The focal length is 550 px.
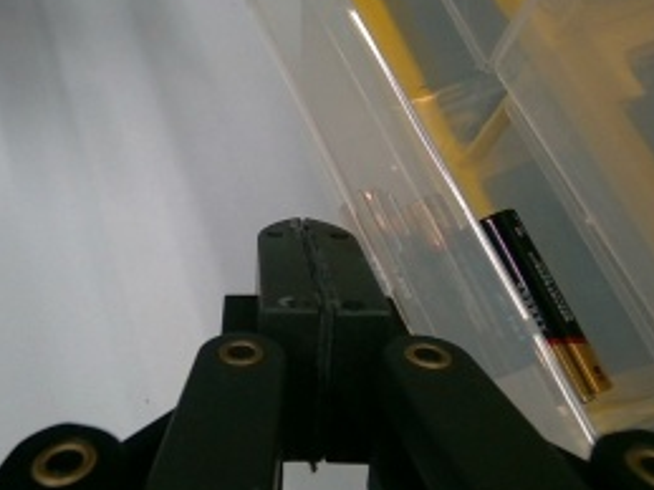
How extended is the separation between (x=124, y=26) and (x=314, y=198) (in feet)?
0.528

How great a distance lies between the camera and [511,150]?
0.236m

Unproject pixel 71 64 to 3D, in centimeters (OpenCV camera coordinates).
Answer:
(-15.1, -10.7, 30.4)

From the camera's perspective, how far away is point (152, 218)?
279mm

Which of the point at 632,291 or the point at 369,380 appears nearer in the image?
the point at 369,380

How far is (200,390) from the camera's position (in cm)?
6.6

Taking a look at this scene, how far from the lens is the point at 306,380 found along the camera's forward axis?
84mm

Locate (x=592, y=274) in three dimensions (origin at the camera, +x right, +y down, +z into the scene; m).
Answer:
(0.098, 0.011, 0.222)

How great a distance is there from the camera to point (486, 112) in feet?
0.781

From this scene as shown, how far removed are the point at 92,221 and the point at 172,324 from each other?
2.81 inches

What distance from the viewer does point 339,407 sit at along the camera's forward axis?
0.278 feet

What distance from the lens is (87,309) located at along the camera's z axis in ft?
0.851

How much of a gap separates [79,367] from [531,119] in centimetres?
22.1

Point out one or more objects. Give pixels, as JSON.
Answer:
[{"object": "battery", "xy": [546, 304]}, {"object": "clear drawer", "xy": [417, 190]}]

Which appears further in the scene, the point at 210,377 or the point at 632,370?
the point at 632,370

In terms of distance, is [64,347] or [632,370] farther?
[64,347]

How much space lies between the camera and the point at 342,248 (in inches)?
4.47

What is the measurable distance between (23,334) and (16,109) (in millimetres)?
131
